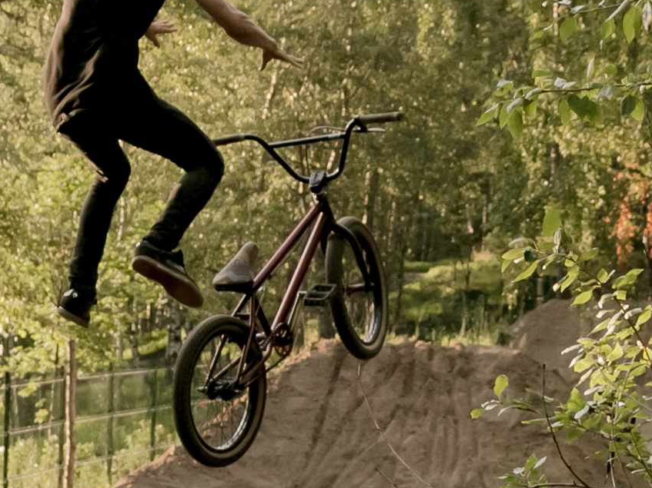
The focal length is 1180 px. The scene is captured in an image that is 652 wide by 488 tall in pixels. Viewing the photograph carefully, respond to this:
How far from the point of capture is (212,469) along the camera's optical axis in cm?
1417

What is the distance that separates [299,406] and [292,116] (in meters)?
8.08

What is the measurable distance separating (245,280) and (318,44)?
680 inches

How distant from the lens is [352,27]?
21.9 m

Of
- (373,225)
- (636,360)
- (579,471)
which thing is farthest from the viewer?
(373,225)

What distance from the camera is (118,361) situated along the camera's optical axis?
20135mm

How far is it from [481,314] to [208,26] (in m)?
13.6

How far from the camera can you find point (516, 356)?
46.8ft

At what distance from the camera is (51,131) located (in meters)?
15.2

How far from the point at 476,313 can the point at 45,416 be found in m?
14.0

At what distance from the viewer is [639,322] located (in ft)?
11.4

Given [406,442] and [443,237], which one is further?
[443,237]

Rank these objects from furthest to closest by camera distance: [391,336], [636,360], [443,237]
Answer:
1. [443,237]
2. [391,336]
3. [636,360]

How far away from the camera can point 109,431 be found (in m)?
14.6

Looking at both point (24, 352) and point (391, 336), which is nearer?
point (24, 352)

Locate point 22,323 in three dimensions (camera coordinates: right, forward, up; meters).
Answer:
(-3.22, 12.72, -0.84)

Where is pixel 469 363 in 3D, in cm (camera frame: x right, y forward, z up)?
(174, 1421, -144)

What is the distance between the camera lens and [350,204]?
22737mm

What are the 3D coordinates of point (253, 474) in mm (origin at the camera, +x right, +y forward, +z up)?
(-826, 13652, -2650)

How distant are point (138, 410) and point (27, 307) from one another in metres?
2.75

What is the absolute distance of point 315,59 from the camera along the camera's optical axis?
69.1 feet

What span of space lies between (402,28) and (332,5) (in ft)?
6.06

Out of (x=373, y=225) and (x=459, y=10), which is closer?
(x=459, y=10)
